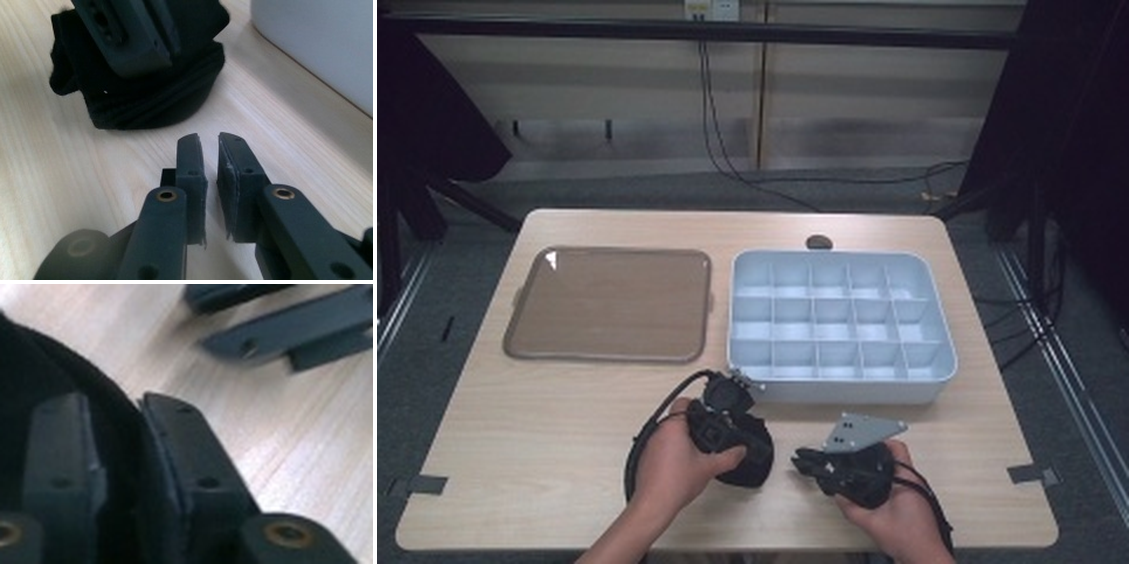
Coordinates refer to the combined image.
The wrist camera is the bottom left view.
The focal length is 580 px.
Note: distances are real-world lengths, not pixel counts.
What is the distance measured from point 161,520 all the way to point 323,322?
0.069 m

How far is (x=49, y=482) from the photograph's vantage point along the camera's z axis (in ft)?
0.247

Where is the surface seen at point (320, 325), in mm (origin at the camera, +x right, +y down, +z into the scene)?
(28, -21, 133)

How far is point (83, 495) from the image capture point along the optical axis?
75 millimetres

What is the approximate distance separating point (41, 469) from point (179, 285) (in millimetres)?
96

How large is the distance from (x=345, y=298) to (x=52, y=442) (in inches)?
3.00

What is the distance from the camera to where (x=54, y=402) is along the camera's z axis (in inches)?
3.77

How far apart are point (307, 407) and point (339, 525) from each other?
1.34 inches

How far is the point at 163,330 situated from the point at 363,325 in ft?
0.161

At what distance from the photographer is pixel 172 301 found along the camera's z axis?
16.0cm

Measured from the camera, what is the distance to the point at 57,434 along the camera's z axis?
3.43 inches

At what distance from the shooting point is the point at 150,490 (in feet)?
0.296

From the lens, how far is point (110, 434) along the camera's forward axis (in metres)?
0.104

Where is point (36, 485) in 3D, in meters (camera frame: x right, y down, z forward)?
(-0.020, 0.008, 0.075)

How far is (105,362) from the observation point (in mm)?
146

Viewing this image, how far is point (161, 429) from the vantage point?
0.308ft

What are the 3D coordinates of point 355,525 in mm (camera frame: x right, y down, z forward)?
(46, 29, 180)
